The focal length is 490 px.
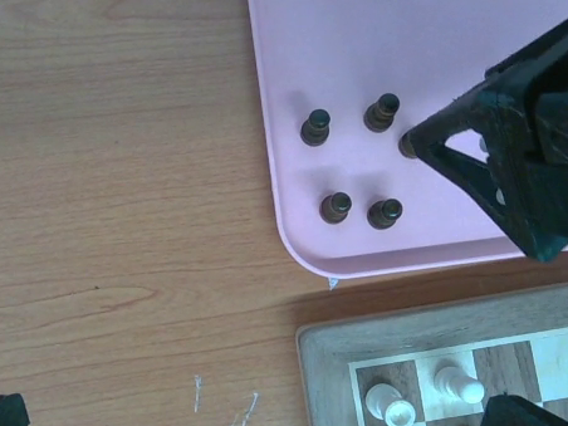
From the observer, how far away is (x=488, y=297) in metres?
0.253

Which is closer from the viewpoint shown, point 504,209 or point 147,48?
point 504,209

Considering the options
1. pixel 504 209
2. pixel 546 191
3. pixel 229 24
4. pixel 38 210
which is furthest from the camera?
pixel 229 24

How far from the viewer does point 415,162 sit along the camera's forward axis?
28.4 cm

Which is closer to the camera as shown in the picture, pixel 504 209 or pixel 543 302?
pixel 504 209

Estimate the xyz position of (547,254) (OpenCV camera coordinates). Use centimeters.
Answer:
(8.9, 1.4, 17.1)

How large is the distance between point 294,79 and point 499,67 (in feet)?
0.353

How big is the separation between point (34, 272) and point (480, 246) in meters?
0.246

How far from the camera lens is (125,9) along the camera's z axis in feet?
0.951

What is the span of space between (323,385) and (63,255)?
0.157 meters

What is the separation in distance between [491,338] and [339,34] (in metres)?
0.186

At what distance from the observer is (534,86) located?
0.144 metres

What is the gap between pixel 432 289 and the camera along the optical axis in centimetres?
27.5

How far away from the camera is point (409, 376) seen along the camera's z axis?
242mm

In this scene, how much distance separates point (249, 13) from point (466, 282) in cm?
19.8

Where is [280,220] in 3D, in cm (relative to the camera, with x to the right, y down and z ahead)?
(-0.2, 0.4, 26.2)

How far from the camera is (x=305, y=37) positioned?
0.292 metres

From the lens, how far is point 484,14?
302 millimetres

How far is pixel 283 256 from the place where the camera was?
27.2 cm

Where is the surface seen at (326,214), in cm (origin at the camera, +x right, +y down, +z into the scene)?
(2.2, 0.1, 26.8)

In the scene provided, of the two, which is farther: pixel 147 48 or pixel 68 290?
pixel 147 48

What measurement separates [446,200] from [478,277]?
46 millimetres

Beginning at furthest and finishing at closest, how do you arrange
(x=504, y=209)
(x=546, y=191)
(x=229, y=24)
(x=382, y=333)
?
(x=229, y=24), (x=382, y=333), (x=504, y=209), (x=546, y=191)
